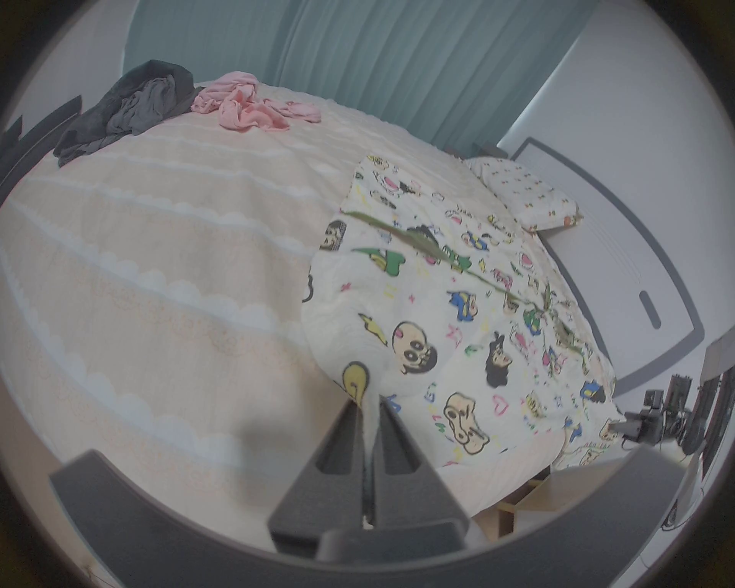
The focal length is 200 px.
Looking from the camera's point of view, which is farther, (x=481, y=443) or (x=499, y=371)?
(x=499, y=371)

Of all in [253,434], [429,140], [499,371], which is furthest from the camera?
[429,140]

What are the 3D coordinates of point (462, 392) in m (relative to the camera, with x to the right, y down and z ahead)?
(0.078, 0.080, 0.142)

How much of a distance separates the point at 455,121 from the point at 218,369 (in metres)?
1.850

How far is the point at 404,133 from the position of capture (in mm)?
861

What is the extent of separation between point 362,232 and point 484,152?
5.404 ft

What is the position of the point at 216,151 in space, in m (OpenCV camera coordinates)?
(-0.211, -0.201, 0.199)

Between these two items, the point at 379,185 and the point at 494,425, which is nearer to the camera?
the point at 494,425

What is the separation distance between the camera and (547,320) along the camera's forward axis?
0.932 feet

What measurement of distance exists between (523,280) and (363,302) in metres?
0.352

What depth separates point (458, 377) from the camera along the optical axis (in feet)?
0.487

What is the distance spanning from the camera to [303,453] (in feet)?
0.275

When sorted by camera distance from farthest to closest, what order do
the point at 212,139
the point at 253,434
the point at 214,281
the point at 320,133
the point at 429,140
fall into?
the point at 429,140
the point at 320,133
the point at 212,139
the point at 214,281
the point at 253,434

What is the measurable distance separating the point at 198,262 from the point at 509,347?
315mm

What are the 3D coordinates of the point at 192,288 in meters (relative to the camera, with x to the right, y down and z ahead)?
(-0.114, -0.003, 0.104)

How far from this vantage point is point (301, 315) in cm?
12.5

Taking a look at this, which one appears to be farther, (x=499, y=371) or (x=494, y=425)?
(x=499, y=371)

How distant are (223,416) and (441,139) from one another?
6.085ft

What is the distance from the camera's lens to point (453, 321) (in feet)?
0.587

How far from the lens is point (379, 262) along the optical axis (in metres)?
0.169

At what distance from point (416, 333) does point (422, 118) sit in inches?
64.25

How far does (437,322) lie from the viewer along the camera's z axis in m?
0.169

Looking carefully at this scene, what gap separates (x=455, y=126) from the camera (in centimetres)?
115.2
